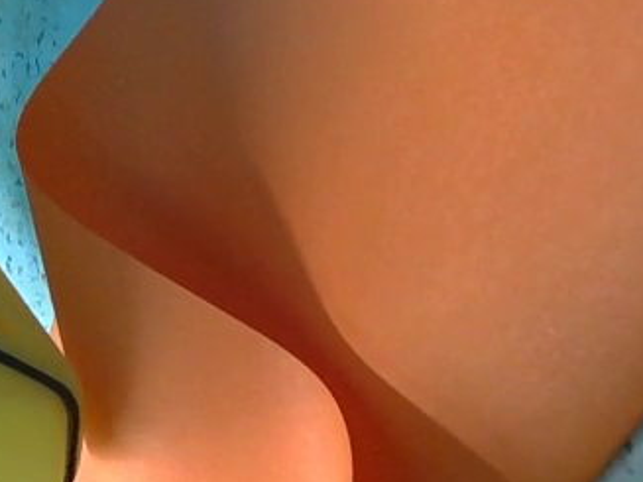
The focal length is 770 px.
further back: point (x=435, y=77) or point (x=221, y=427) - point (x=221, y=427)
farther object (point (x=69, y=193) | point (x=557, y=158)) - point (x=69, y=193)
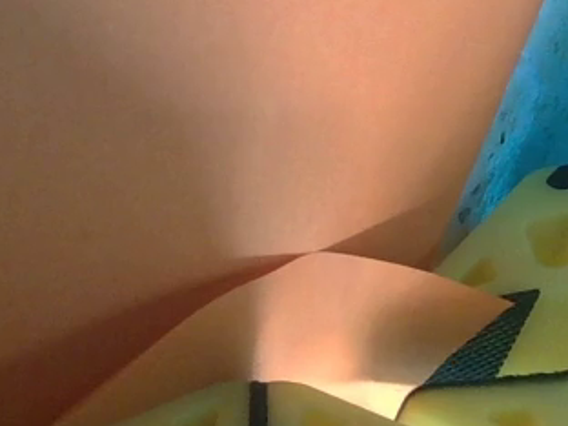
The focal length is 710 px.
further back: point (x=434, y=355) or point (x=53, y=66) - point (x=434, y=355)
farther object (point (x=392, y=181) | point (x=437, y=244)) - point (x=437, y=244)
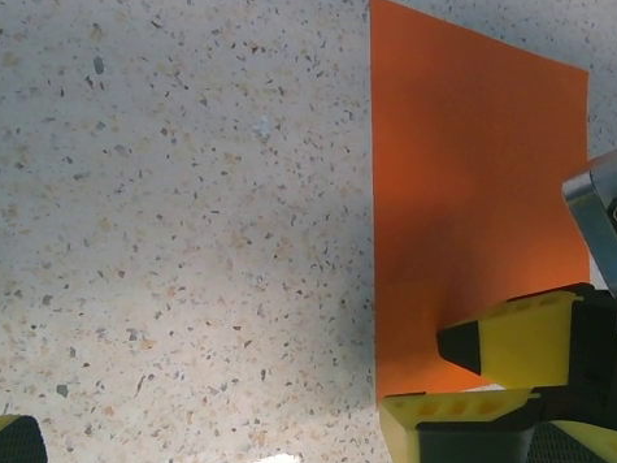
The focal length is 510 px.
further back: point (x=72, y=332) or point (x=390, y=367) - point (x=390, y=367)
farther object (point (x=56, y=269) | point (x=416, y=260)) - point (x=416, y=260)
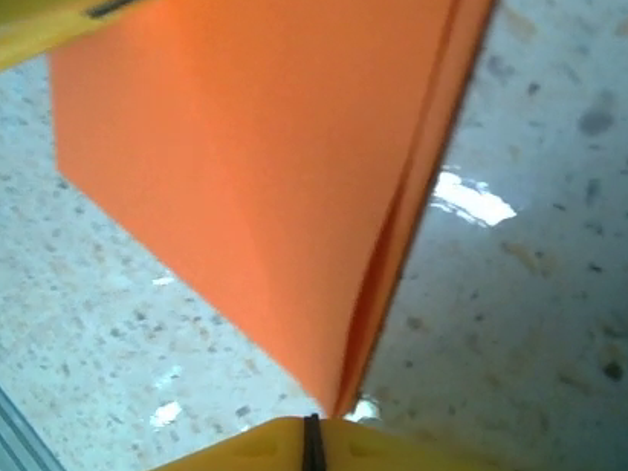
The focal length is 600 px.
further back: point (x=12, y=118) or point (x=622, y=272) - point (x=12, y=118)
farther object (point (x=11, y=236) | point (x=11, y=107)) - point (x=11, y=236)
